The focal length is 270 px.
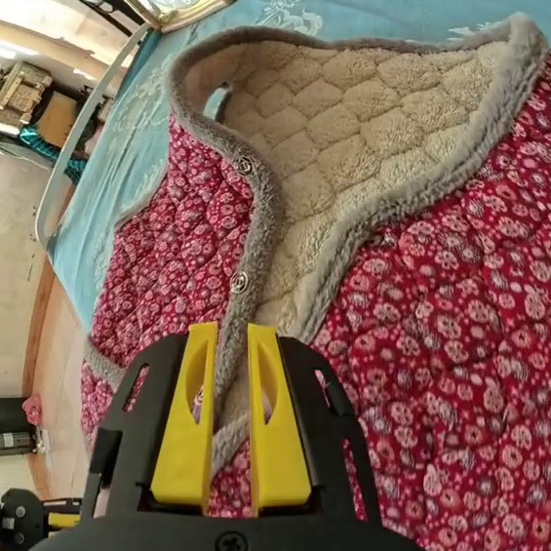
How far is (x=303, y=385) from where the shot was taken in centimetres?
8.3

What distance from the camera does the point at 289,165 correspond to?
25.6 cm

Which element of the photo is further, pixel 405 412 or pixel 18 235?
pixel 18 235

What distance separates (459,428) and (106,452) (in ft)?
0.543

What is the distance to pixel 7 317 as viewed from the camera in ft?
5.975

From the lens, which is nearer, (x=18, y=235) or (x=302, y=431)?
(x=302, y=431)

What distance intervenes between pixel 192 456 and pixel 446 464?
0.469ft

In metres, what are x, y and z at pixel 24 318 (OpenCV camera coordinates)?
(-2.497, 0.294, 1.979)

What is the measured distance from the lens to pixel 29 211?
179.1cm

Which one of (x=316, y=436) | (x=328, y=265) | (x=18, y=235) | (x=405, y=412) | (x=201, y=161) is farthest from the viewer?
(x=18, y=235)

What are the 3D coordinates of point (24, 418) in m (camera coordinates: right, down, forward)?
(-2.823, 1.474, 1.918)

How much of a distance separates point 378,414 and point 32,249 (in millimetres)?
2905

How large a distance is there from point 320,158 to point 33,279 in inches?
114.55

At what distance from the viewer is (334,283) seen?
186 millimetres

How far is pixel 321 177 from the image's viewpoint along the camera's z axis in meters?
0.232

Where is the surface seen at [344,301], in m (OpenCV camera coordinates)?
(0.046, 0.016, 0.179)

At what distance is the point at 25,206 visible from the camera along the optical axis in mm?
1749

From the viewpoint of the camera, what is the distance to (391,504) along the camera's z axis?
0.116 m

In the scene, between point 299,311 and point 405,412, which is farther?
point 299,311

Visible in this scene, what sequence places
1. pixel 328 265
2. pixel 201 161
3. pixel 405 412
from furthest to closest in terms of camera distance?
pixel 201 161 → pixel 328 265 → pixel 405 412

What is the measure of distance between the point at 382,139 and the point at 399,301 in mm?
133

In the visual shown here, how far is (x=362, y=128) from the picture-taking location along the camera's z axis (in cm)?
21.9

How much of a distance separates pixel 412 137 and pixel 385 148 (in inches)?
0.92
